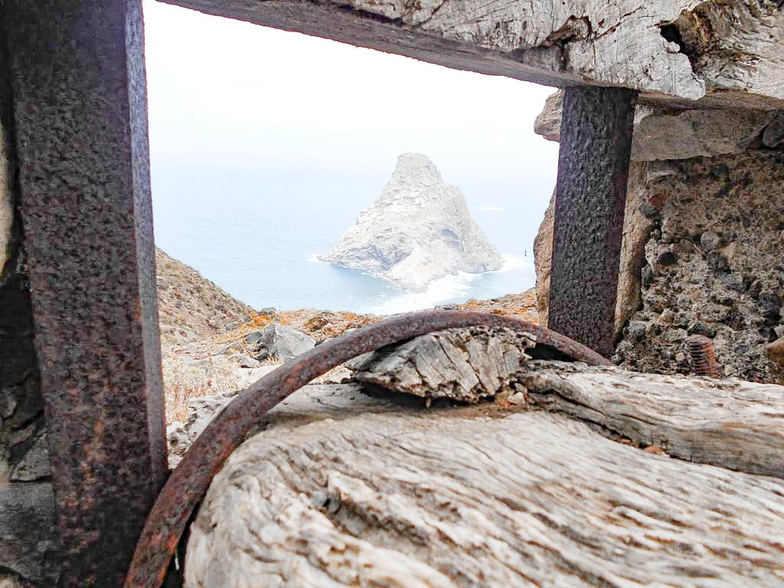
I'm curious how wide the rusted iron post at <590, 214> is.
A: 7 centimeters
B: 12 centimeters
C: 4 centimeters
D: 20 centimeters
A
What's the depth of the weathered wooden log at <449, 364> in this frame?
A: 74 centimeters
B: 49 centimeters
A
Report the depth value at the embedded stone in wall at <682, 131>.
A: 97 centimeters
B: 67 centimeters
A
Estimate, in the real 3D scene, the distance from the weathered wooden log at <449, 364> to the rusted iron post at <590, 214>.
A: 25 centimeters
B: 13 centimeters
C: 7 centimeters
A
